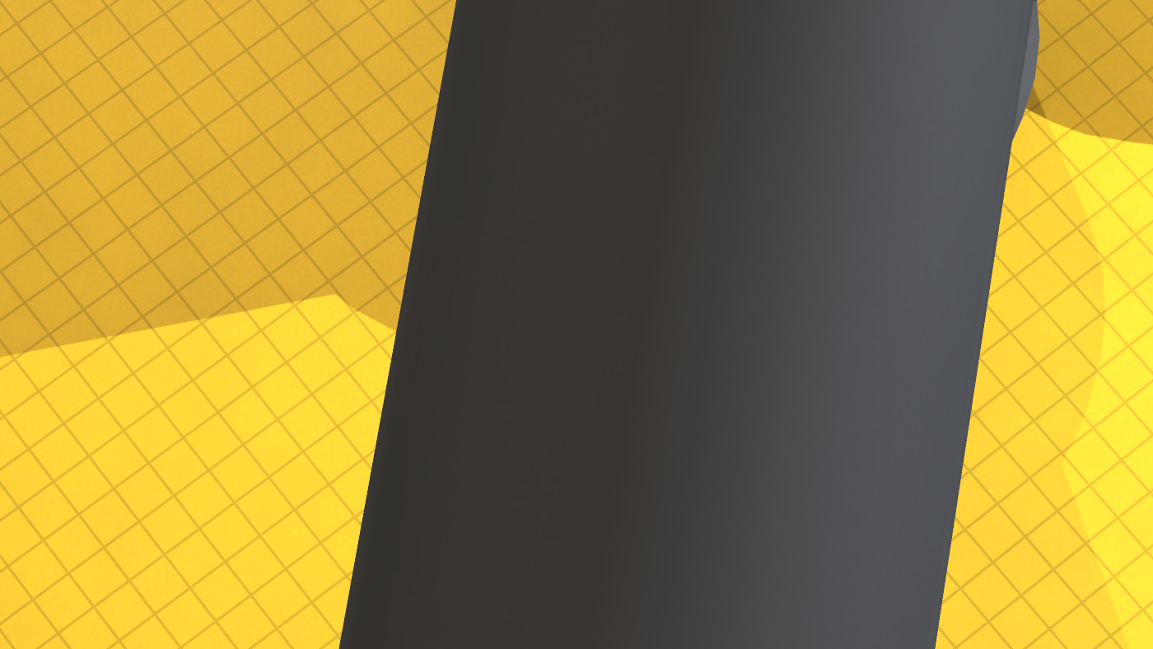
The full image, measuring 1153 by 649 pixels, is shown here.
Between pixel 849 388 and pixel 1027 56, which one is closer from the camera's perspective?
pixel 849 388

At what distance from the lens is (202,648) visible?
25.11 inches

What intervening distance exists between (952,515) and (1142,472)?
0.328m

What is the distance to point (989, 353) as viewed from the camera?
2.170ft

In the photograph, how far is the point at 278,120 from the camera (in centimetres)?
67.5

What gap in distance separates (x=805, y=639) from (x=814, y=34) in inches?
2.47

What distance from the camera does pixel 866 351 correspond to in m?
0.315

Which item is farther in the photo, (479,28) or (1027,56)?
(1027,56)

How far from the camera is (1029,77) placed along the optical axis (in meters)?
0.647

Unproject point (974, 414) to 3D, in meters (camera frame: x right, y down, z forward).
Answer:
(0.086, 0.020, 0.657)

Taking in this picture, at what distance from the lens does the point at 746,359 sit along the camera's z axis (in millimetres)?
310

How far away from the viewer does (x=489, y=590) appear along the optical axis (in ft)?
1.018

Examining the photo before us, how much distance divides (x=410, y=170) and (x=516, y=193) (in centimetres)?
35.5

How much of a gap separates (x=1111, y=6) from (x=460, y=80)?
0.382 meters

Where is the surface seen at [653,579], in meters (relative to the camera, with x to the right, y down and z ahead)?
(0.008, 0.026, 0.306)

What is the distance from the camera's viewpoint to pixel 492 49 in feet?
1.078

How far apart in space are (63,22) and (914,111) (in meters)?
0.394

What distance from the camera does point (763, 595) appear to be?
308 millimetres

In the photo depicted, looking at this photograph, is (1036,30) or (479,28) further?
(1036,30)

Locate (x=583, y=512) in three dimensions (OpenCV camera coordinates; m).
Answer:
(0.001, 0.019, 0.308)
